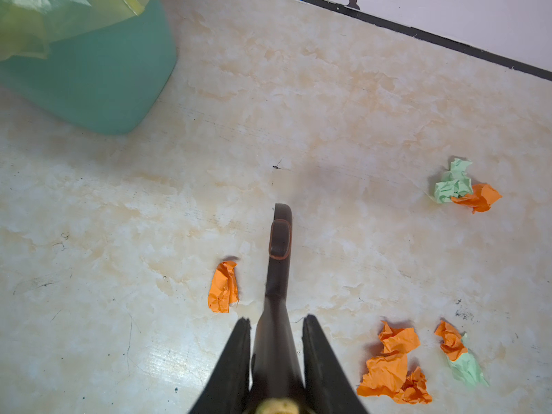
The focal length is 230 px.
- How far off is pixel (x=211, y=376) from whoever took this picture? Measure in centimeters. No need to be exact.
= 6
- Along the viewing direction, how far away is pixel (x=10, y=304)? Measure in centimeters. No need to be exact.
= 29
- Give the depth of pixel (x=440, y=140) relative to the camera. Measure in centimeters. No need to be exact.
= 37
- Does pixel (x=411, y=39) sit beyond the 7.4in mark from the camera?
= yes
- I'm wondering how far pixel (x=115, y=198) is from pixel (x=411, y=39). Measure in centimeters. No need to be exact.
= 54
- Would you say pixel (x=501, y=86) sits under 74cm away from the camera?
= yes
